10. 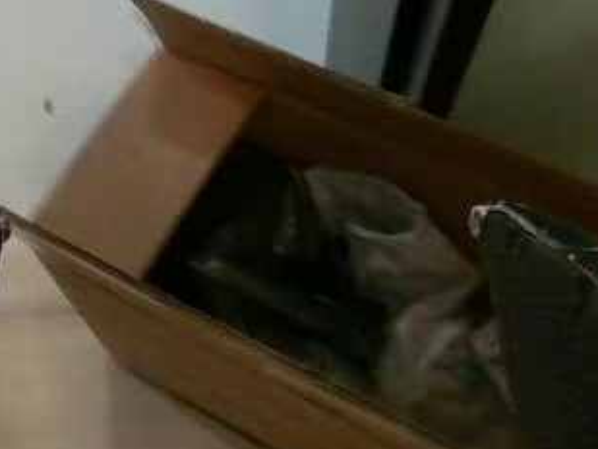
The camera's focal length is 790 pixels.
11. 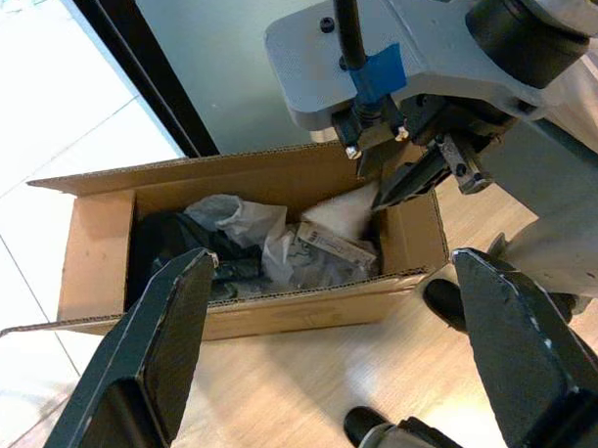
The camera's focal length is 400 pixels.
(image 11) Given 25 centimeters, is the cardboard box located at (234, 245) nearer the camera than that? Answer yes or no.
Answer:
no
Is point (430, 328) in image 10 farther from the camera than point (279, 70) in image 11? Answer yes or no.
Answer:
yes
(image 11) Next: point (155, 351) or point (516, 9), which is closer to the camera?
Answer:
point (155, 351)
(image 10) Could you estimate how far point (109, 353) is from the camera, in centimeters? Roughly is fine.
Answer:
76 centimeters
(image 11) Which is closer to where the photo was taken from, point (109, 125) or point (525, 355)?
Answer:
point (525, 355)
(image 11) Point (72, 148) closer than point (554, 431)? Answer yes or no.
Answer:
no
